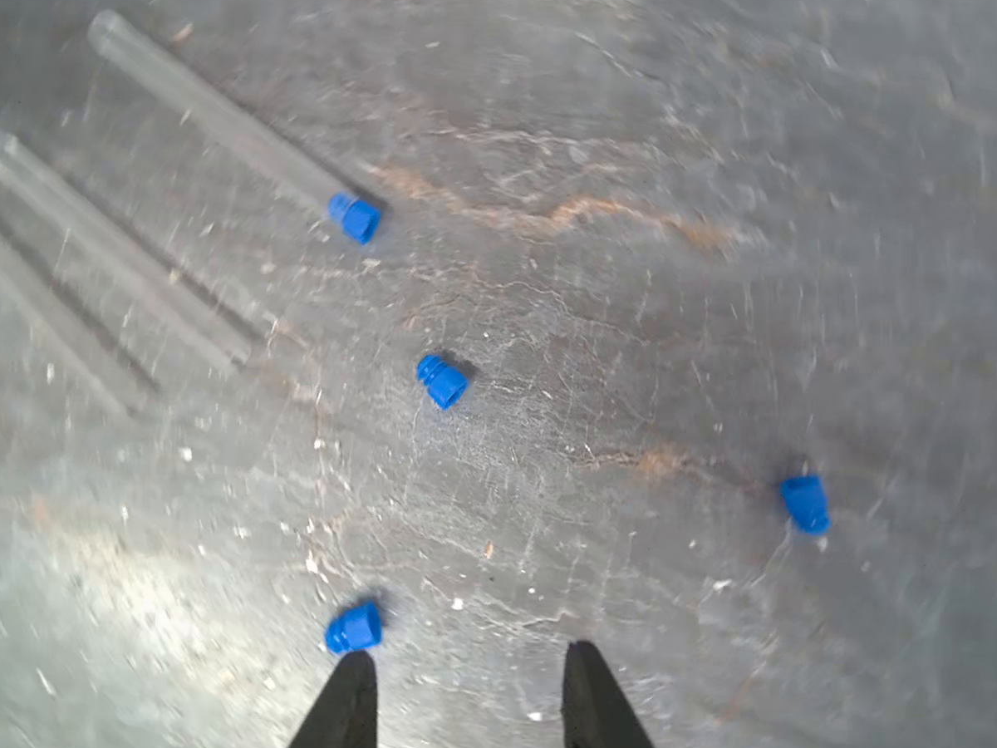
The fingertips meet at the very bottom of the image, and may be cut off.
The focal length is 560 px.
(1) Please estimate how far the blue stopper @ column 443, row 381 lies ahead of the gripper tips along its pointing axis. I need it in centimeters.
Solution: 15 centimeters
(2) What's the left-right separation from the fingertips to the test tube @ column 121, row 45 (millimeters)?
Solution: Left 163 millimeters
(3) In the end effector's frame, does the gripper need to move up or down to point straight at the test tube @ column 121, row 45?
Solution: Up
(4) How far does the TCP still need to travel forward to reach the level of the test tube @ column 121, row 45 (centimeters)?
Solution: 24 centimeters
